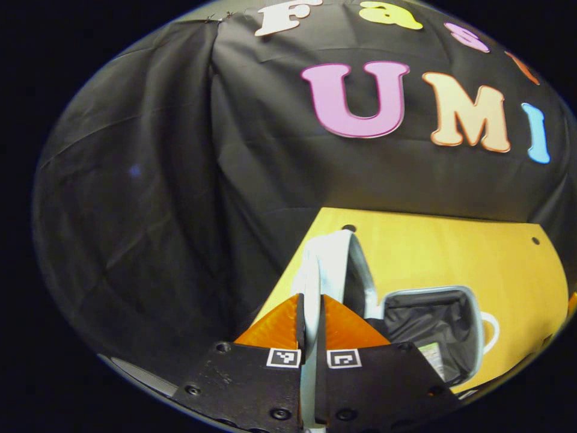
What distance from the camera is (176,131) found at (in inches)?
20.67

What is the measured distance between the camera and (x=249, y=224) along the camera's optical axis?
0.883 meters

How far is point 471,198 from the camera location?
1.526ft

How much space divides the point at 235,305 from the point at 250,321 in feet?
0.517

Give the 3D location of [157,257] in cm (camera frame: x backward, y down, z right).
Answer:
(-51.0, 14.6, -43.4)

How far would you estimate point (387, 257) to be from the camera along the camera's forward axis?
527mm

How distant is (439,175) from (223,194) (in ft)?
2.691

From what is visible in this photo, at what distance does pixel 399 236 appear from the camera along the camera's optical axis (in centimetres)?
58.9

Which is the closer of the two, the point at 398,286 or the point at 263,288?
the point at 398,286

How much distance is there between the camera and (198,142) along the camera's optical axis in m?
0.609

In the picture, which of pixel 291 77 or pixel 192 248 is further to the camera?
pixel 192 248

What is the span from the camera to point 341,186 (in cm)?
69.9

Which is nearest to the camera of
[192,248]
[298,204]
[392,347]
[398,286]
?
[392,347]

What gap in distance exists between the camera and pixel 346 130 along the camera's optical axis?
1.754 feet

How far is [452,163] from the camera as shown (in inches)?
17.08

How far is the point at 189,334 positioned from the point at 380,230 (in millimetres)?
891

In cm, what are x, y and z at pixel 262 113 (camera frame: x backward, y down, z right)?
(-59.7, -41.8, -10.4)

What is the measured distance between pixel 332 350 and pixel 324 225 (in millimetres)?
689

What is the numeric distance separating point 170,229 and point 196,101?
1.773 feet

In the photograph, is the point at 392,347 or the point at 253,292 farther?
the point at 253,292

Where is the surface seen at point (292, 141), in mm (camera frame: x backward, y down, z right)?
(-642, -304, 7)

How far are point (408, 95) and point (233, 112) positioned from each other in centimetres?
61.6

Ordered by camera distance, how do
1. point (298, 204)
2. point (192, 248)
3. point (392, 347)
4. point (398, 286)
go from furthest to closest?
point (298, 204), point (192, 248), point (398, 286), point (392, 347)
